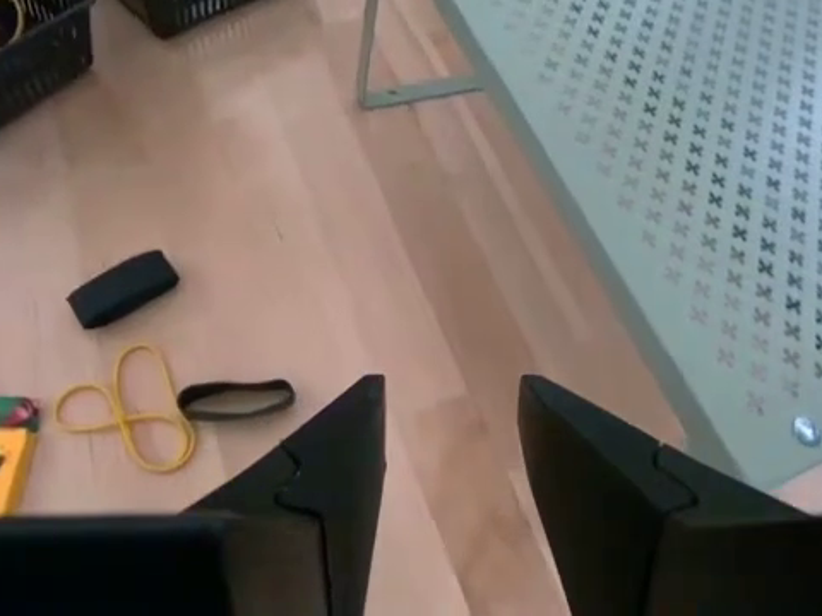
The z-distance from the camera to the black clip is 30 centimetres.
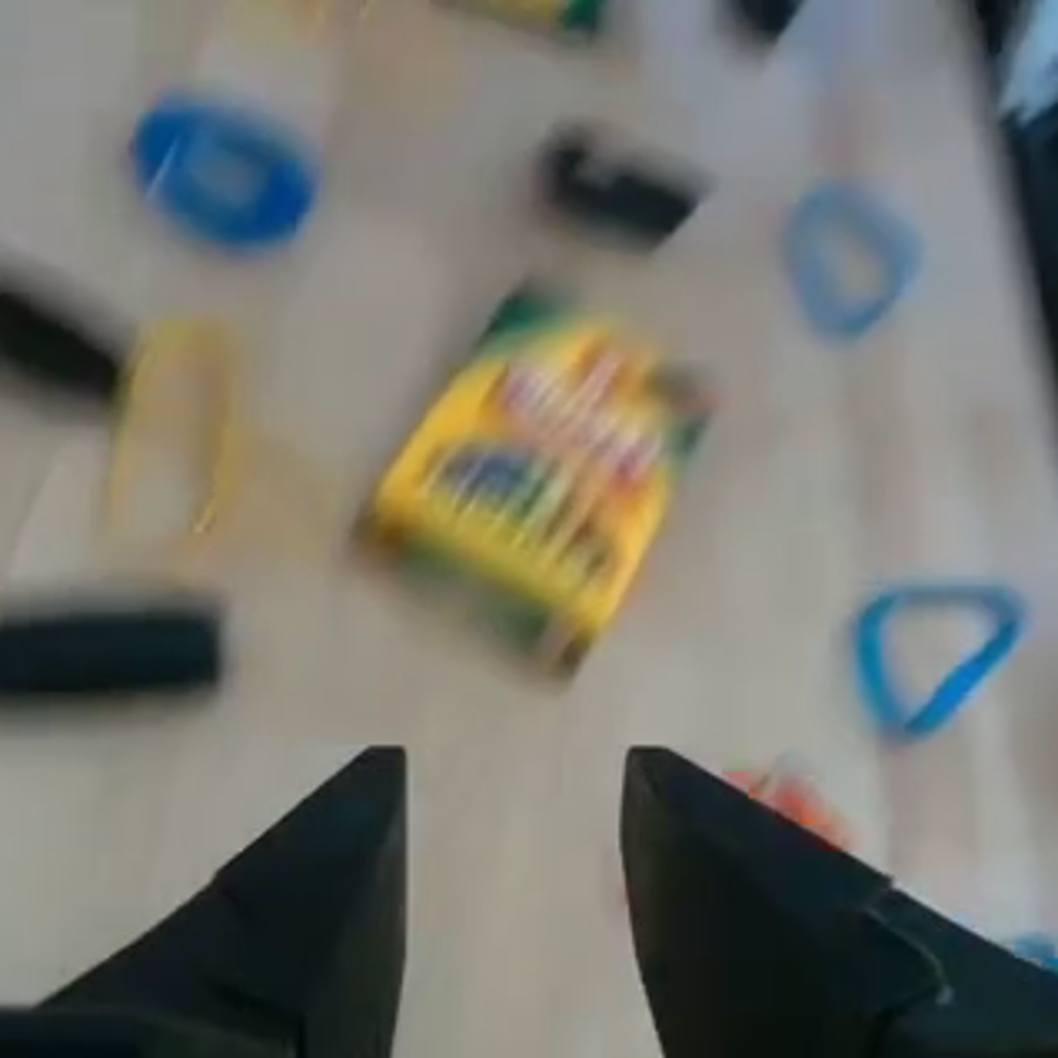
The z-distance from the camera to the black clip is 23 centimetres.
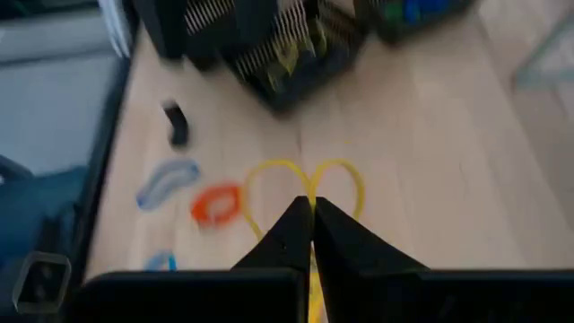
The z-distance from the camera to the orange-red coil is 31 centimetres.
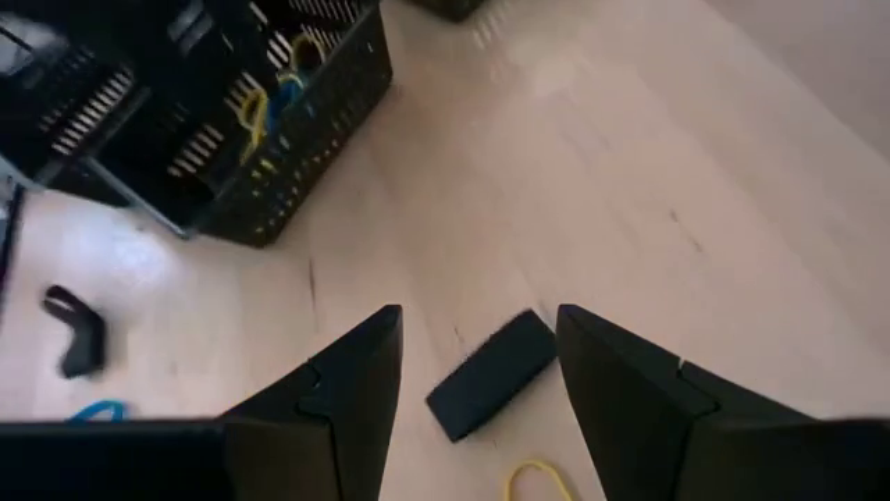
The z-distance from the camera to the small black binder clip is 17 centimetres.
